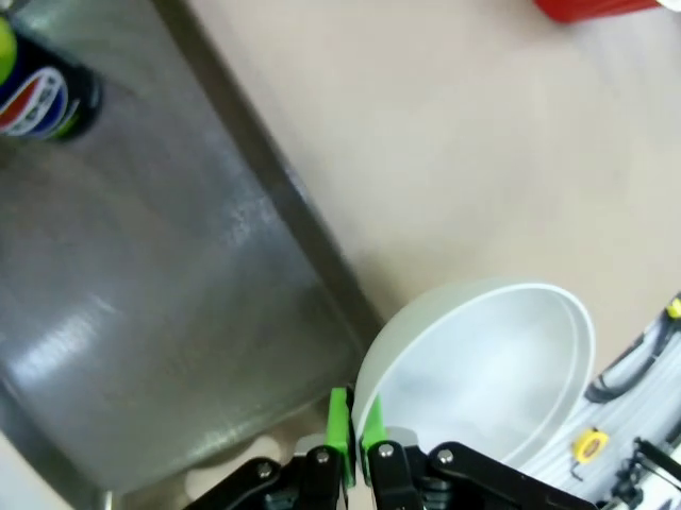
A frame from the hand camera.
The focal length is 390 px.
Relative to the camera, point (x=542, y=70) sits at a depth of 218 millimetres.
A straight line from point (x=405, y=192) to the tray at (x=160, y=276) would be 154 millimetres long.
The depth at the tray at (x=160, y=276) is 211 millimetres.
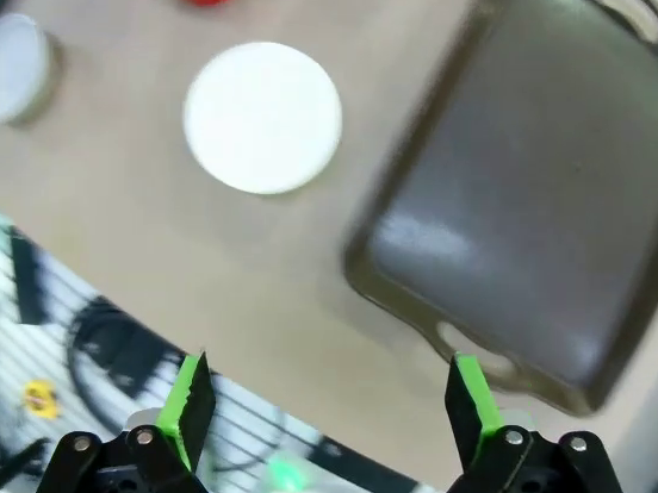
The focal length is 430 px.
Relative to the camera, the tray at (x=544, y=200) sits at a depth of 346 millimetres.
A straight line from the tray at (x=544, y=200) to the bowl at (x=261, y=117) would be 248 millimetres long.
The depth at the bowl at (x=261, y=117) is 315 millimetres.
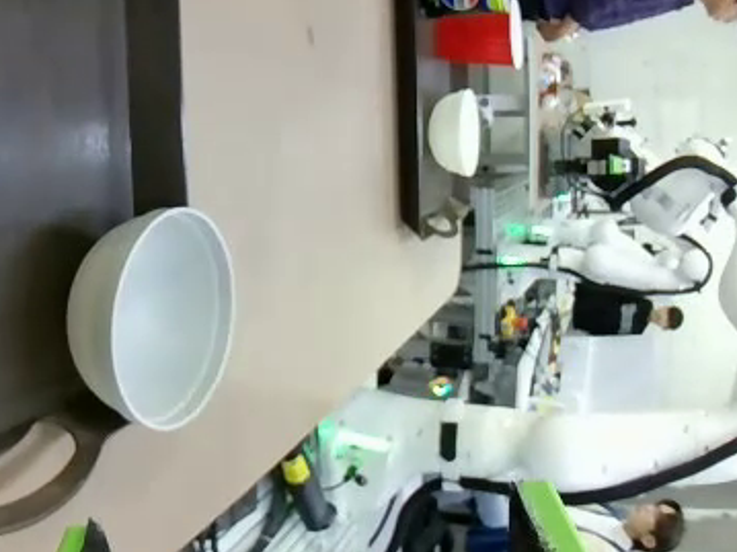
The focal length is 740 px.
Relative to the camera, point (x=514, y=232) sits at a depth of 2497 millimetres.
A straight line from point (x=592, y=353) to the bowl at (x=154, y=319) would be 2391 millimetres long.
The depth at the bowl at (x=154, y=319) is 398 millimetres.
